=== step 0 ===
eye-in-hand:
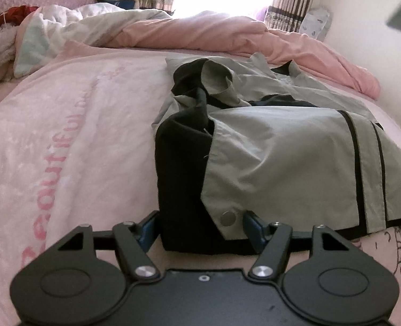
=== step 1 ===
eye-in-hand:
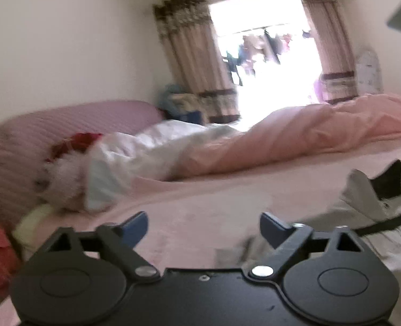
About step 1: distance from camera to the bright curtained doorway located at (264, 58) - 101 inches
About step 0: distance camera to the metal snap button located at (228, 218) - 5 inches
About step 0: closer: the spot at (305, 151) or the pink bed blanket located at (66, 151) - the spot at (305, 151)
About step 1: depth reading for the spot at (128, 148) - 35 inches
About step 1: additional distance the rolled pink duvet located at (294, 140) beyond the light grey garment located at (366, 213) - 17 inches
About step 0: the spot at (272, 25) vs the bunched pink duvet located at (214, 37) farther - the spot at (272, 25)
